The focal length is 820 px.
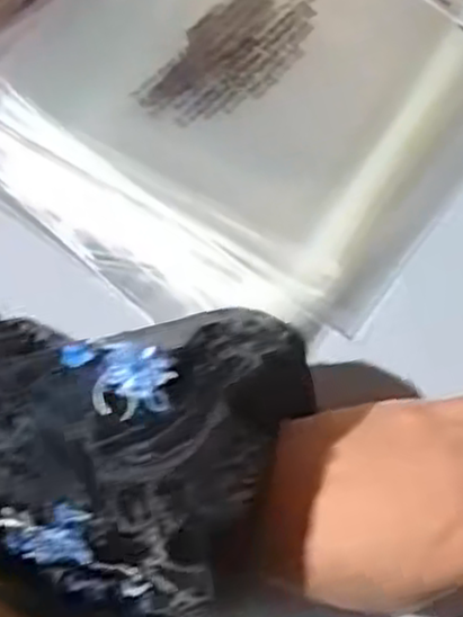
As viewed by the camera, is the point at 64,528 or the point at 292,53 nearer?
the point at 64,528

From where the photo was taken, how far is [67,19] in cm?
44.7

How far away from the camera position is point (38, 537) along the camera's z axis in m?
0.28

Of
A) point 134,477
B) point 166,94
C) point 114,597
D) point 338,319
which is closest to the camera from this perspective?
point 134,477

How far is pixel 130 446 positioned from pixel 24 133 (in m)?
0.22

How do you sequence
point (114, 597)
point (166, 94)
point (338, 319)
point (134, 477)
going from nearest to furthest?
1. point (134, 477)
2. point (114, 597)
3. point (338, 319)
4. point (166, 94)

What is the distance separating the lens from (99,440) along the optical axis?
0.26 m

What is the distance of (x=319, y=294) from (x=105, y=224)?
11.2 centimetres

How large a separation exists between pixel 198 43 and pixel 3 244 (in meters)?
0.15

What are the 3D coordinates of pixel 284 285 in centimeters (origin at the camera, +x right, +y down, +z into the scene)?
(2.5, -1.1, 38.0)

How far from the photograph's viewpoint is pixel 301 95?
0.41 metres

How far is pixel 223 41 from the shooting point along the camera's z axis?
1.417ft

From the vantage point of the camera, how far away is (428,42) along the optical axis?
16.63 inches

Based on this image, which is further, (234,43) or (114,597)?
(234,43)

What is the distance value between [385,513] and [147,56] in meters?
0.27

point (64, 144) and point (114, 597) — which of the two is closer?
point (114, 597)

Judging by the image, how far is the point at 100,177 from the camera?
412mm

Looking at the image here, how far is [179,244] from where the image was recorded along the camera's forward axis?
396mm

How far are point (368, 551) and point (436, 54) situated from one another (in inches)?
10.33

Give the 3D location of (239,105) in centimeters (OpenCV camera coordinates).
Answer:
(0.4, -10.5, 41.5)

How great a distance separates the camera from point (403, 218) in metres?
0.40

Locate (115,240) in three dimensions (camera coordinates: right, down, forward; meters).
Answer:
(-0.057, -0.034, 0.404)

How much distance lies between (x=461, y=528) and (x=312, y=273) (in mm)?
139
